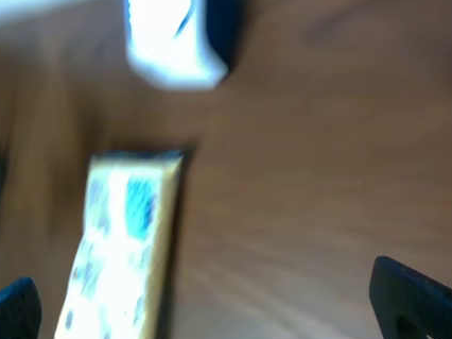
Which direction and how far sideways to align the fingertips with the white barcode scanner (inches)? Use signs: + is right.
-0.4

how far do the fingers have to go forward to get to the white barcode scanner
I need it in inches.
9.6

gripper cam: up or down to line up with the white barcode scanner?
up

